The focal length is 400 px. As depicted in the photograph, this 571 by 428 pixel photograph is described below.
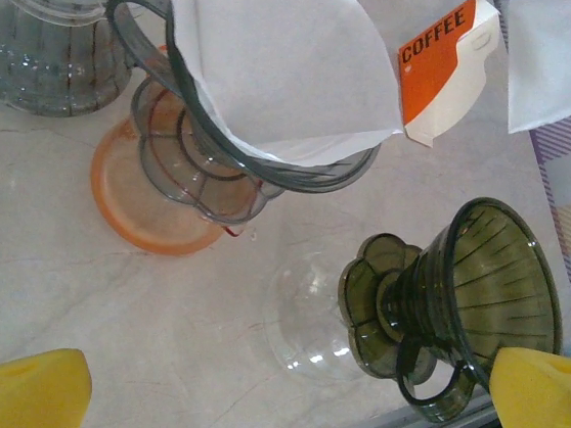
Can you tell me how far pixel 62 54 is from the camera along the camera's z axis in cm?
22.1

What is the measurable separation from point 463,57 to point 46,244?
1.429 feet

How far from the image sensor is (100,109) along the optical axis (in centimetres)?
28.4

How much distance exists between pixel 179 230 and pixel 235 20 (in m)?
0.16

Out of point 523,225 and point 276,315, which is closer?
point 523,225

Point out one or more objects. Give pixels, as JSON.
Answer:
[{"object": "orange saucer", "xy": [149, 202]}]

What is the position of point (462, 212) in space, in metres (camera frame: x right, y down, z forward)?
(0.086, 0.000, 0.195)

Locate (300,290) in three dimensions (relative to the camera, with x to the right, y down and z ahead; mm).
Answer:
(13, 65, 341)

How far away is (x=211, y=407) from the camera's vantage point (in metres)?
0.27

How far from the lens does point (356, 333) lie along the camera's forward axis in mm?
234

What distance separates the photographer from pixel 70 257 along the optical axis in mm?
248

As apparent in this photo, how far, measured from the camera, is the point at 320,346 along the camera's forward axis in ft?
1.11

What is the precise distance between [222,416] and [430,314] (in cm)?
16.8

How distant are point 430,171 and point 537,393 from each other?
0.45m

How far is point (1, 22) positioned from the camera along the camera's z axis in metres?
0.20

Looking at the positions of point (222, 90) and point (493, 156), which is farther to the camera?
point (493, 156)

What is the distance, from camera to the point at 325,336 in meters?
0.34

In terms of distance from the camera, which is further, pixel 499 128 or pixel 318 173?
pixel 499 128
